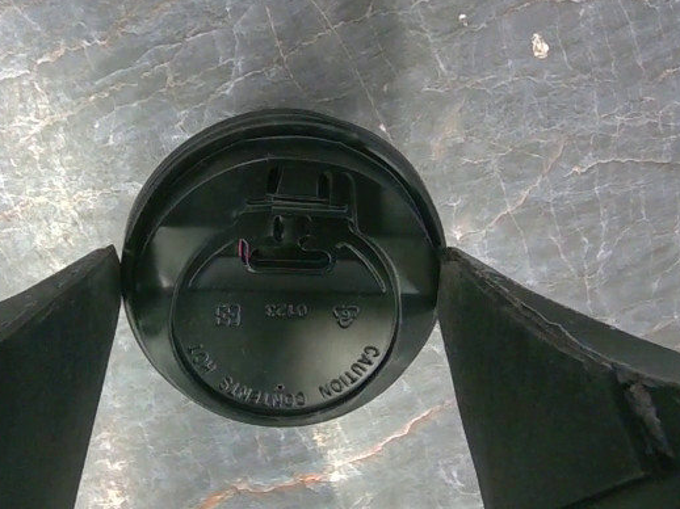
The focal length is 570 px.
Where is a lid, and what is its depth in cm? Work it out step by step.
Pixel: (282, 245)
Endpoints: (264, 424), (298, 112)
Apparent size = sqrt((298 - 264)^2 + (424 - 112)^2) = 314 px
Real size ≈ 8.3 cm
Depth = focal length * real size / apparent size = 570 * 8.3 / 314 = 15.1 cm
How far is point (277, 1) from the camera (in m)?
0.222
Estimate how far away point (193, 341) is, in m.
0.143
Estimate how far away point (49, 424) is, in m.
0.101
